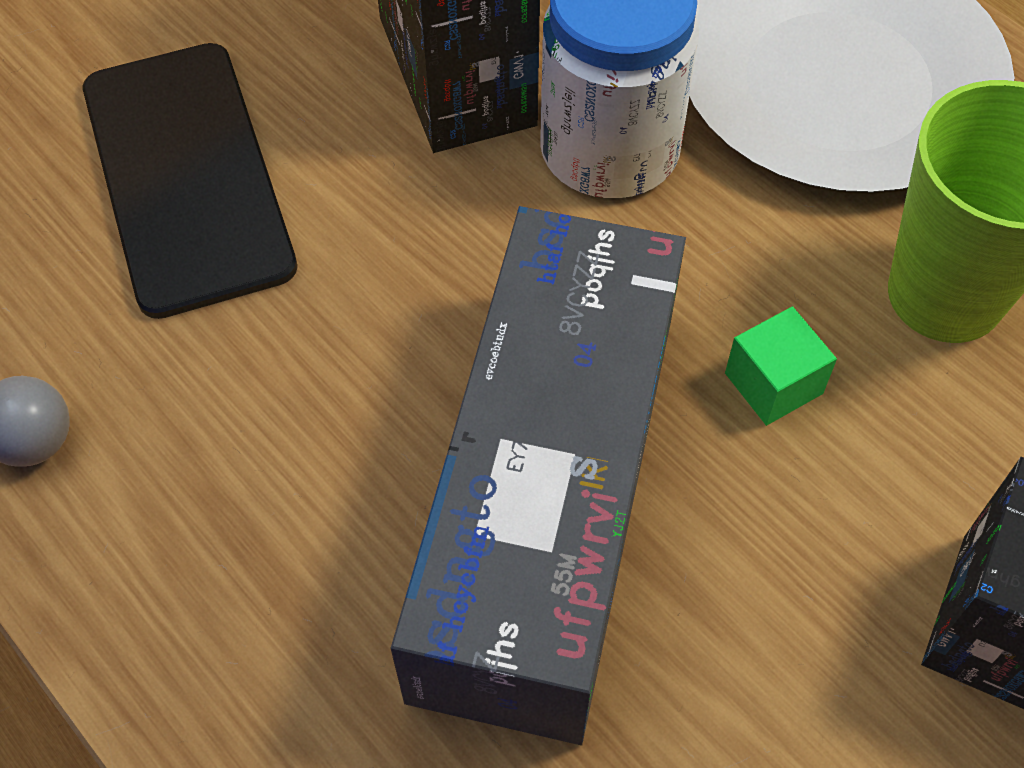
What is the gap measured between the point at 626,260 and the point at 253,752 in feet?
0.829

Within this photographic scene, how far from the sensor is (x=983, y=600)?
48.9 cm

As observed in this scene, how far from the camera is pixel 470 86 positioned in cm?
65.9

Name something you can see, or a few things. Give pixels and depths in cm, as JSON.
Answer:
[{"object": "ball", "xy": [30, 421], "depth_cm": 57.5}, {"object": "block", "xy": [779, 365], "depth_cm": 59.1}]

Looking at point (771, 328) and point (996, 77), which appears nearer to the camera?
point (771, 328)

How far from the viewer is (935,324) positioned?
24.54 inches

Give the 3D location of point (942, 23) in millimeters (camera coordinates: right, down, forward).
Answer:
(229, -192, 721)

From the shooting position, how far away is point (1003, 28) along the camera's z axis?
0.735 meters

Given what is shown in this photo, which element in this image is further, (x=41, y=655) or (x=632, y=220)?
(x=632, y=220)

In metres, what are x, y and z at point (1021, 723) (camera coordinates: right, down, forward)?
(0.205, 0.137, 0.545)

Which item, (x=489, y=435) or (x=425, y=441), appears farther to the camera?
(x=425, y=441)

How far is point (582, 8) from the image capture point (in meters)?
0.598

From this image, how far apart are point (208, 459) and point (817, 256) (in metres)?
0.305

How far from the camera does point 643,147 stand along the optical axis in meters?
0.640

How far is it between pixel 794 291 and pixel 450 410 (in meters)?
0.176

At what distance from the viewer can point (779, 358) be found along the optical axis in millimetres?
593

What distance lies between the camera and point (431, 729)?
21.43 inches

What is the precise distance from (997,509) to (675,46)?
240 mm
